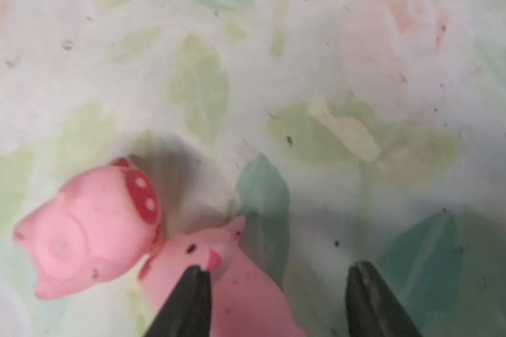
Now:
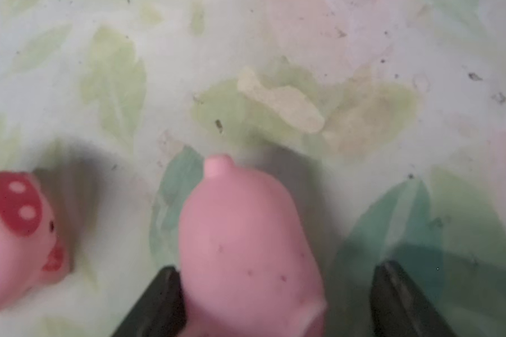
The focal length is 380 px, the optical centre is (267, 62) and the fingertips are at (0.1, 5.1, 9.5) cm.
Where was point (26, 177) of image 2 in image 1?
[141, 172]
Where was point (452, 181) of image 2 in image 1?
[477, 219]
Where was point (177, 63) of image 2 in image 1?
[256, 79]
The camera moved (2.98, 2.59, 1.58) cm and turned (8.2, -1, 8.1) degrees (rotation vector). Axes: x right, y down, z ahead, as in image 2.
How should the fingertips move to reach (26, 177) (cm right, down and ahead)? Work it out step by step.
Match in image 1: (141, 172)
Lens distortion: small
With the camera's turn undone = (141, 172) rotated by (-8.2, 1, -8.1) degrees = (163, 251)
Disparity in x = 163 - 26 = 137 px
Pixels from centre = 163 - 267 = -104 px
Depth = (focal length * move right - pixels from centre * move ahead) / disparity = (380 * 2.98 - (-104) * 1.58) / 137 = (1132.4 - (-164.32)) / 137 = 1296.72 / 137 = 9.5 cm
Right of the camera: about -6.1 cm
Down from the camera: about 2.7 cm
Offset = (right, down, depth) - fingertips = (-6.1, 2.7, 9.5) - (0.1, 5.1, 9.5) = (-6.2, -2.4, 0.0) cm
Would closing now pinch that exact spot? no
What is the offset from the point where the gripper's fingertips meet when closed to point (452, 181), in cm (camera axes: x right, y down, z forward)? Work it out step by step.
Match in image 1: (477, 219)
Lens distortion: small
With the camera's turn undone = (477, 219) rotated by (-8.2, 1, -8.1) degrees = (526, 254)
Disparity in x = 526 - 452 = 74 px
Pixels from centre = 526 - 267 = 259 px
Depth = (focal length * move right - pixels from centre * move ahead) / disparity = (380 * 2.98 - 259 * 1.58) / 74 = (1132.4 - 409.22) / 74 = 723.18 / 74 = 9.8 cm
Right of the camera: about 4.8 cm
Down from the camera: about 2.9 cm
Offset = (right, down, depth) - fingertips = (4.8, 2.9, 9.8) - (0.1, 5.1, 9.5) = (4.7, -2.2, 0.3) cm
Would closing now pinch that exact spot? no
